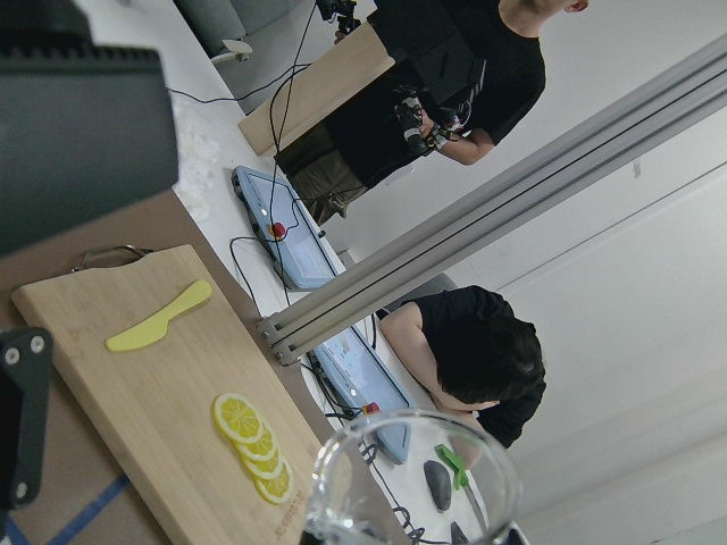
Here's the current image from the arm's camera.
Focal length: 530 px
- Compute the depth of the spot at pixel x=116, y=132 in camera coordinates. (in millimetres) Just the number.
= 101
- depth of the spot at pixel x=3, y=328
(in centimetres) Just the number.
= 39.7
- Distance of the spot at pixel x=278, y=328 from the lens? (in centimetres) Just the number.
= 67.3
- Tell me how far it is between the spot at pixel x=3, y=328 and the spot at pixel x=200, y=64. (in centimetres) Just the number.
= 106.1
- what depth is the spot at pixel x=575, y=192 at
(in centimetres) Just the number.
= 56.7
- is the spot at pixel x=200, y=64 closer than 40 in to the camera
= Nope
